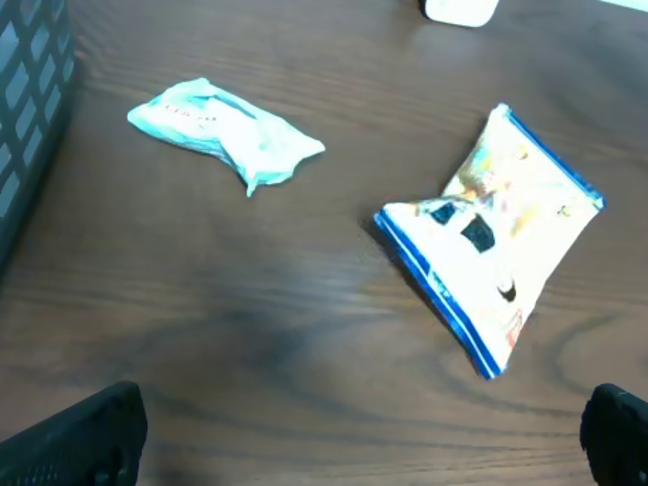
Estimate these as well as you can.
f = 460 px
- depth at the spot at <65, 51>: 30.1 centimetres
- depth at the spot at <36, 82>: 26.3 centimetres
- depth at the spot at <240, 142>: 34.3 centimetres
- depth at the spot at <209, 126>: 34.5 centimetres
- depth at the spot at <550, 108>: 48.3 centimetres
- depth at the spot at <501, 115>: 41.8 centimetres
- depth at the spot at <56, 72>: 28.9 centimetres
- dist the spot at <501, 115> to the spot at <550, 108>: 10.8 centimetres
